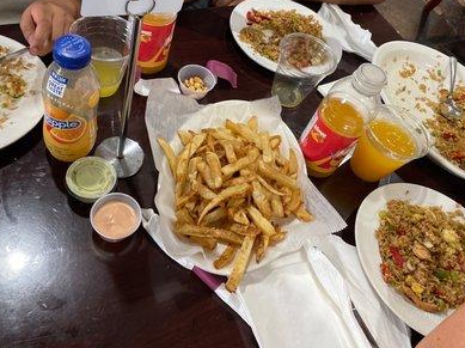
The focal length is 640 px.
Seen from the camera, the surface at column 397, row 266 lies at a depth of 73 cm.
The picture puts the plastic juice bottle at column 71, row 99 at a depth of 68 cm.
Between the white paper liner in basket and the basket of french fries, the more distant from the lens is the white paper liner in basket.
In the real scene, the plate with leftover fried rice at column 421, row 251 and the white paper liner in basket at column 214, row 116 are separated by 29 cm, point to point.
